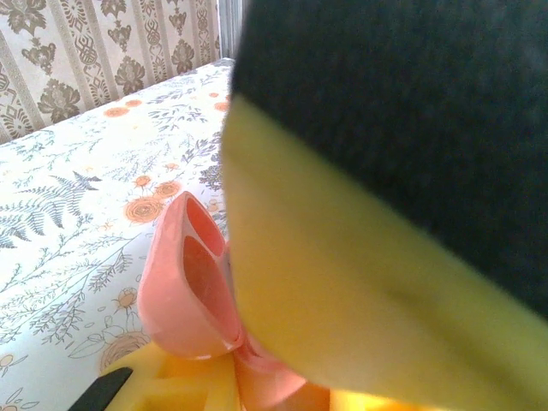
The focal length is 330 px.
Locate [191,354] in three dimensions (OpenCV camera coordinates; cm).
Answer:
(-1.6, 2.8, 6.3)

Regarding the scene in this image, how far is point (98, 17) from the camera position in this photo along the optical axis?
0.535m

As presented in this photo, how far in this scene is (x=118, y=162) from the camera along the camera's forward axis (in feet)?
1.479

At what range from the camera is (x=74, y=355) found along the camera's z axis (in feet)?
0.832

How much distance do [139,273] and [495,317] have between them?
32.3cm

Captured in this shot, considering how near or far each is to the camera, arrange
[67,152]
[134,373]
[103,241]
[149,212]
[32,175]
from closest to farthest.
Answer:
[134,373]
[103,241]
[149,212]
[32,175]
[67,152]

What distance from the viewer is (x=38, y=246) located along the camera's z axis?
33.4cm

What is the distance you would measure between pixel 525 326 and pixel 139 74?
723 millimetres

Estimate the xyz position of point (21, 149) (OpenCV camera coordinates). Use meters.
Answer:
(-0.358, -0.080, 0.464)

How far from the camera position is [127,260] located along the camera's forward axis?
32.5 cm

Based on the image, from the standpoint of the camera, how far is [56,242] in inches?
13.29

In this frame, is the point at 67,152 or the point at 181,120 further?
the point at 181,120

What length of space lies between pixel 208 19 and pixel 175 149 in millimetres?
423

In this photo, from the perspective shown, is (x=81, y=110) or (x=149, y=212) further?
(x=81, y=110)

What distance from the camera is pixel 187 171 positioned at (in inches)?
17.35

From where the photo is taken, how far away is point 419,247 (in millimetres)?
36

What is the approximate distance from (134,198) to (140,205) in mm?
17

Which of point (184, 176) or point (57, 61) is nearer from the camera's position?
point (184, 176)

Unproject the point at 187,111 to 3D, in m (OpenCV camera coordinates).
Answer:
(-0.153, -0.162, 0.572)

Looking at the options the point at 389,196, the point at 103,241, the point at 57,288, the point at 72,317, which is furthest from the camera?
the point at 103,241

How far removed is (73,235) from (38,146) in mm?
209

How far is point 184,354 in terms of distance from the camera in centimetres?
6.4

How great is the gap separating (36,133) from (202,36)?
1.358 ft
